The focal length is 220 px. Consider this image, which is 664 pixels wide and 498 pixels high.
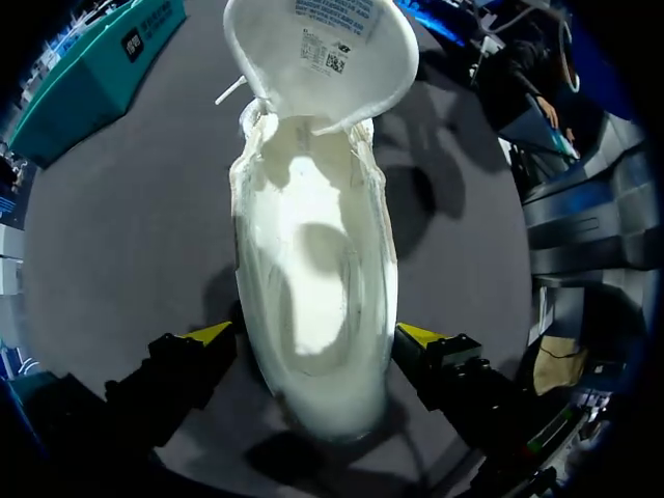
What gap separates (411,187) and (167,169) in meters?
0.258

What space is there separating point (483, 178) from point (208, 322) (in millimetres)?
374

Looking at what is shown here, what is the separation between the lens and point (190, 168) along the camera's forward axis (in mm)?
178

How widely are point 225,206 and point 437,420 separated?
0.346 m

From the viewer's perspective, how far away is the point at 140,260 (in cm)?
15.9

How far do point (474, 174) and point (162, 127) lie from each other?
1.325 ft

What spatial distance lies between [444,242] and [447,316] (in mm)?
82

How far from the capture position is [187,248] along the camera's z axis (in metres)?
0.171

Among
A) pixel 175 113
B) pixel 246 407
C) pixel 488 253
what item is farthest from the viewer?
pixel 488 253

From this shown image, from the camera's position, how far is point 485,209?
23.3 centimetres

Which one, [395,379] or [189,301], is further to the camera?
[395,379]

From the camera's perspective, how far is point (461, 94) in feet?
0.876

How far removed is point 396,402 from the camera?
0.601ft

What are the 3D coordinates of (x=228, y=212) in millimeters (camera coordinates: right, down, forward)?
(-86, -32, 181)

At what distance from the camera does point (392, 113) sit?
0.226 meters

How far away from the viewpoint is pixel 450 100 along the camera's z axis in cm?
25.6

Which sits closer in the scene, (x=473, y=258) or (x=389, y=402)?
(x=389, y=402)

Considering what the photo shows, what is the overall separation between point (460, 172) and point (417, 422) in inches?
12.45

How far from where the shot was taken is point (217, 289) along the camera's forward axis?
0.171 m

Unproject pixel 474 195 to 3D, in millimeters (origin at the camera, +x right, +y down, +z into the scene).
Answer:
(194, -69, 232)

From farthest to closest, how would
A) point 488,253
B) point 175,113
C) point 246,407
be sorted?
1. point 488,253
2. point 175,113
3. point 246,407

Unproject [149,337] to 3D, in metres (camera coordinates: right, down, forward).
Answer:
(-0.173, 0.088, 0.151)

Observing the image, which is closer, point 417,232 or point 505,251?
point 417,232
